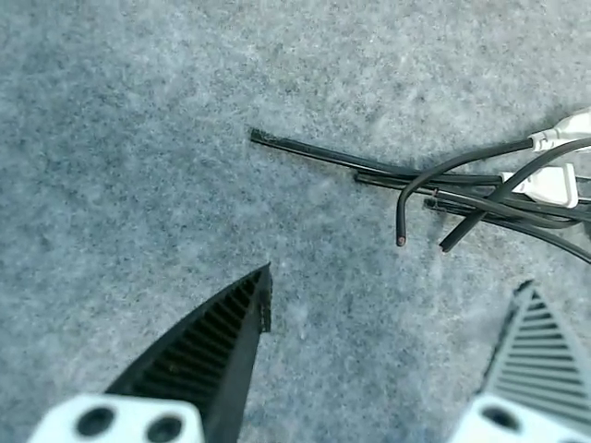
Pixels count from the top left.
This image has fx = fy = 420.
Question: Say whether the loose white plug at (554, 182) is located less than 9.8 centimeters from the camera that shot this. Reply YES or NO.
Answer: NO.

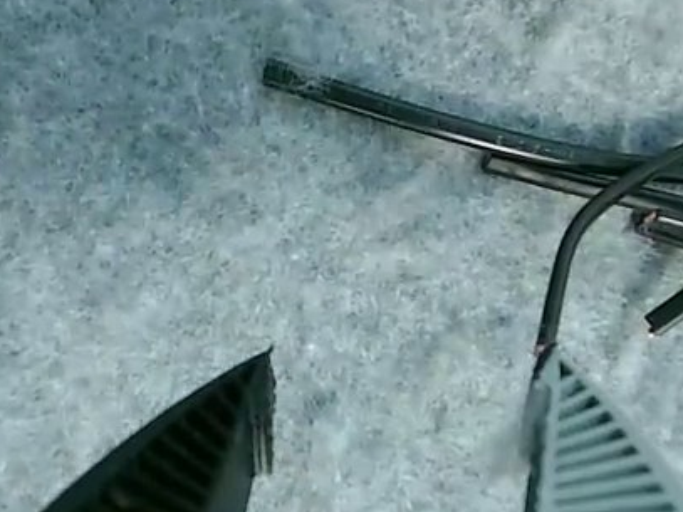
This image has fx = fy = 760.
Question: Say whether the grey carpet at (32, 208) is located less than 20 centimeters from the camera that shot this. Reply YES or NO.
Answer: NO.

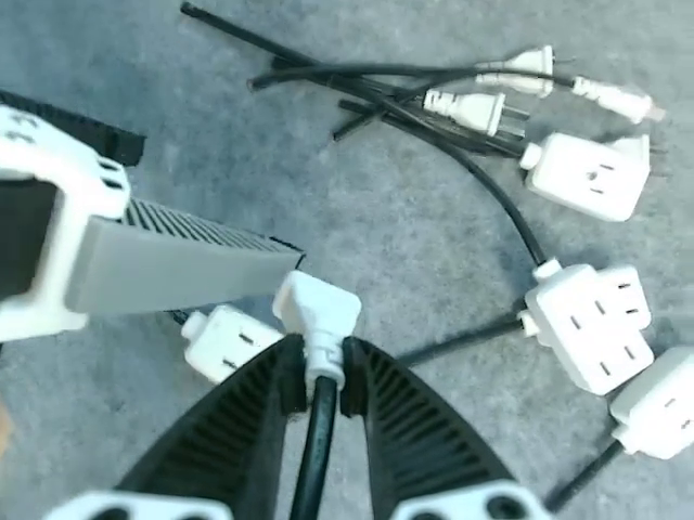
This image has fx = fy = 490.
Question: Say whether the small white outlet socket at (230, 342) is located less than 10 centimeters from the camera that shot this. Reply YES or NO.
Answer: NO.

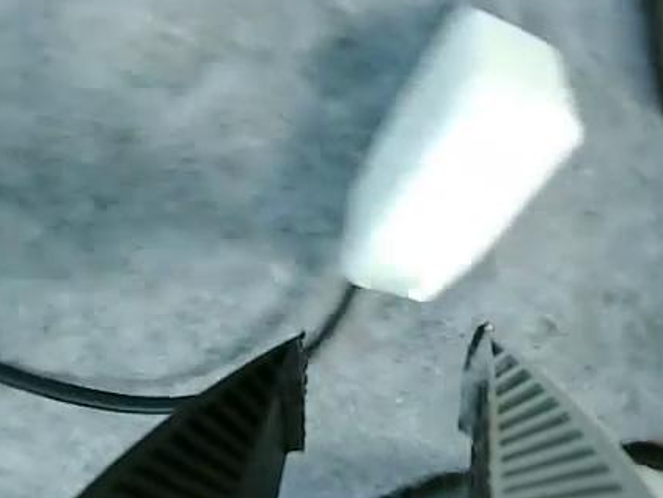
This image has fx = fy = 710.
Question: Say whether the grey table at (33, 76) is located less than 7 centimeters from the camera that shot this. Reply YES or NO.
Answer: NO.

